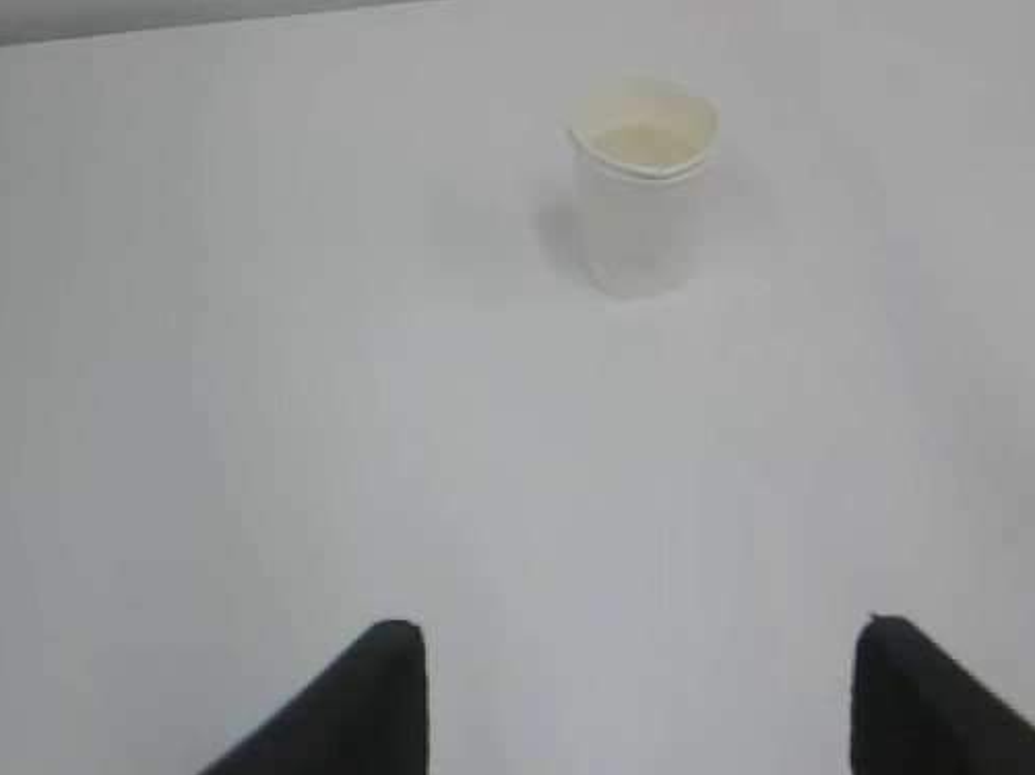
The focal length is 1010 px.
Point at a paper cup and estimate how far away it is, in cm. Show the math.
Pixel: (643, 131)
Edge pixels: (642, 75), (642, 296)
Span in pixels = 296 - 75 = 221 px
True span ~ 10.4 cm
Distance from the camera = focal length * true span / span in pixels = 1010 * 10.4 / 221 = 47.5 cm
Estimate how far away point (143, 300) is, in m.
0.486
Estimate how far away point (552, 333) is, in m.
0.479
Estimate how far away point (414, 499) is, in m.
0.418
